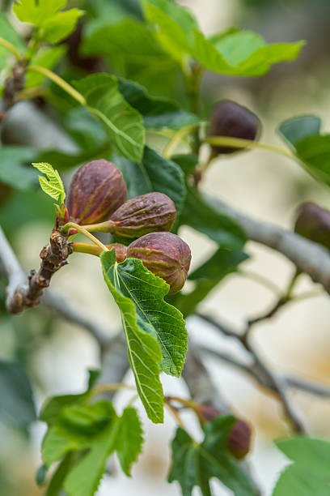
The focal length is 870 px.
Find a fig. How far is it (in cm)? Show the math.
Position in the image: (139, 217)
Endpoints: (90, 231), (175, 207)
Size in the image = √((175 - 90)² + (231 - 207)²) = 88 px
Actual size ≈ 5.2 cm
Distance from the camera = focal length · actual size / size in the image = 870 · 5.2 / 88 = 51.4 cm
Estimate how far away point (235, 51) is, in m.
0.709
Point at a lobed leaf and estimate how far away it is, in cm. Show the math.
Position in the image: (137, 335)
Endpoints: (112, 250), (160, 421)
Size in the image = √((160 - 112)² + (421 - 250)²) = 178 px
Actual size ≈ 9.4 cm
Distance from the camera = focal length · actual size / size in the image = 870 · 9.4 / 178 = 45.9 cm
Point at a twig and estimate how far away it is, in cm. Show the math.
Position in the image: (263, 374)
Endpoints: (200, 313), (304, 432)
Size in the image = √((304 - 200)² + (432 - 313)²) = 158 px
Actual size ≈ 15.6 cm
Distance from the camera = focal length · actual size / size in the image = 870 · 15.6 / 158 = 85.9 cm
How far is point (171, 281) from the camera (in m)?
0.491
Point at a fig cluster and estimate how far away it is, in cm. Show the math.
Position in the image: (129, 220)
Endpoints: (75, 173), (187, 272)
Size in the image = √((187 - 75)² + (272 - 173)²) = 149 px
Actual size ≈ 8.7 cm
Distance from the camera = focal length · actual size / size in the image = 870 · 8.7 / 149 = 50.8 cm
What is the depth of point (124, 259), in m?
0.497
